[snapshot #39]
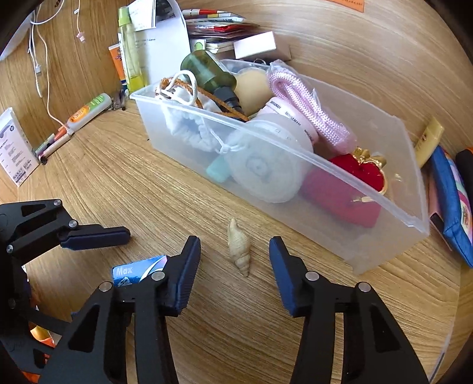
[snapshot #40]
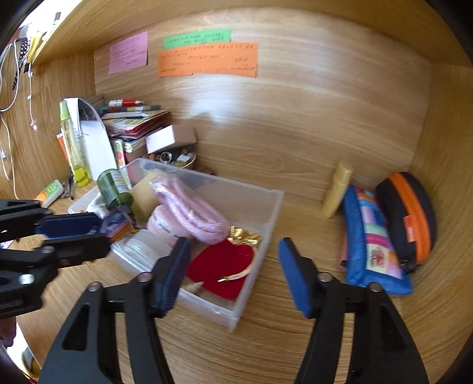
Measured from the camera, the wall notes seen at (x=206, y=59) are 25.3 cm away.
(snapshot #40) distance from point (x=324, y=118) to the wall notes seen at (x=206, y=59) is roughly 22.6 cm
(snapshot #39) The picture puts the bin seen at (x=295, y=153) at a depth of 8.4 cm.
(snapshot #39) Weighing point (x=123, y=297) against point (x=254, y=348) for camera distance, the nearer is point (x=123, y=297).
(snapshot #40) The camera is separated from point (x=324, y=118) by 25.2 cm.
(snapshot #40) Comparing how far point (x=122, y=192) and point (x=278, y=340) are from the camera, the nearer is point (x=278, y=340).
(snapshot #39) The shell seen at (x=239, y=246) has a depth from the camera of 12.1 cm.
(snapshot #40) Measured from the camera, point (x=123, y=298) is 6.1 cm away.
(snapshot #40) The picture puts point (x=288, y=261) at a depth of 9.4 cm.
